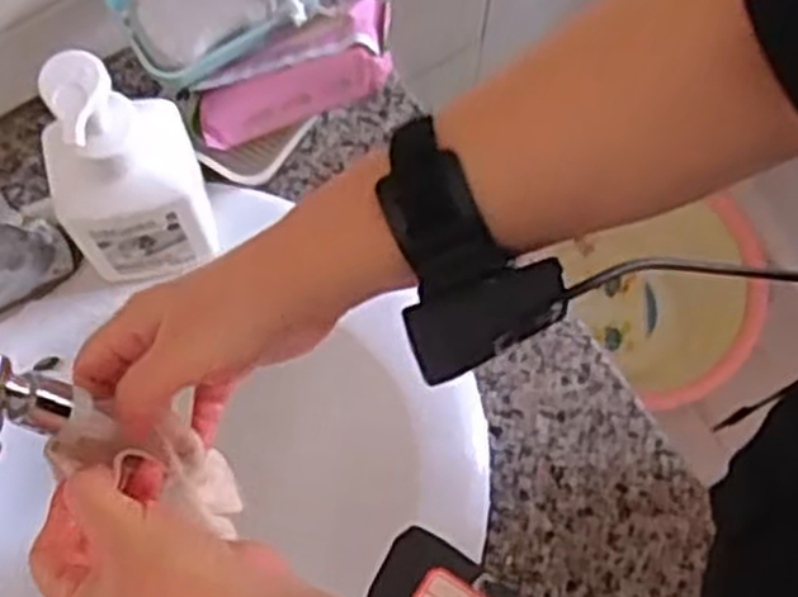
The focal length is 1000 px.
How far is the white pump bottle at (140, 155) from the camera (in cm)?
60.7
